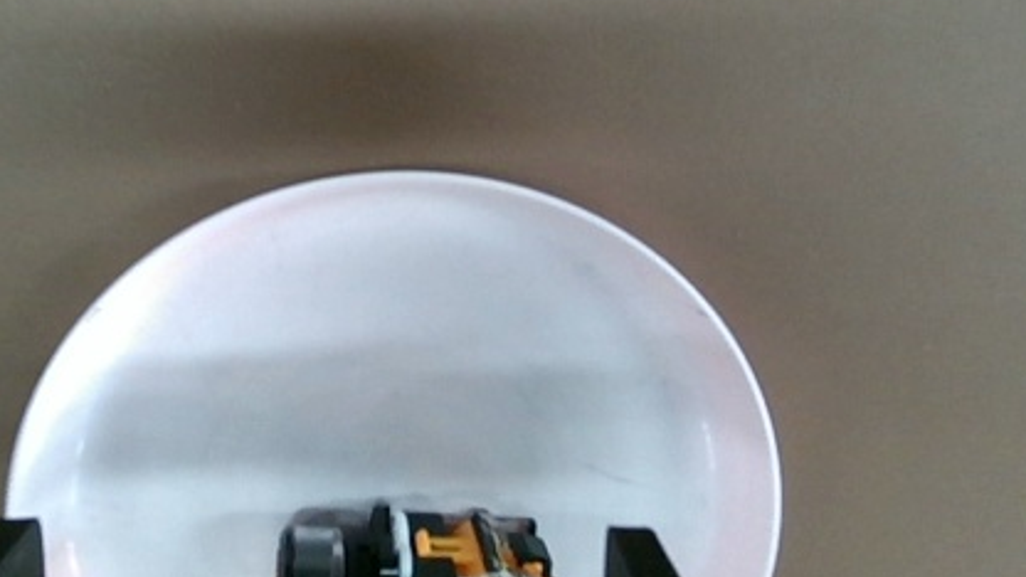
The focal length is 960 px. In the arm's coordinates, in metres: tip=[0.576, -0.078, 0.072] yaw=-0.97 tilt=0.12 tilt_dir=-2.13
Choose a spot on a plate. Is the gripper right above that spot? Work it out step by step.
Plate: pixel (415, 339)
Spot straight below the gripper: (334, 381)
Gap right in the picture ≈ 0.020 m
Gap up in the picture ≈ 0.011 m
Picture right, in the arm's axes = (cos(yaw), sin(yaw)) = (cos(-0.97), sin(-0.97)) = (0.565, -0.825)
Picture up, in the arm's axes = (-sin(yaw), cos(yaw)) = (0.825, 0.565)
Move = gap right · picture right + gap up · picture up = 0.020 · (0.565, -0.825) + 0.011 · (0.825, 0.565) = (0.020, -0.010) m
New position = tip + move = (0.576, -0.078) + (0.020, -0.010) = (0.596, -0.088) m
Length of the move = √(0.020² + (-0.010)²) = 0.022 m
Lined up (within 0.02 m)? 0.022 ≥ 0.02, so no
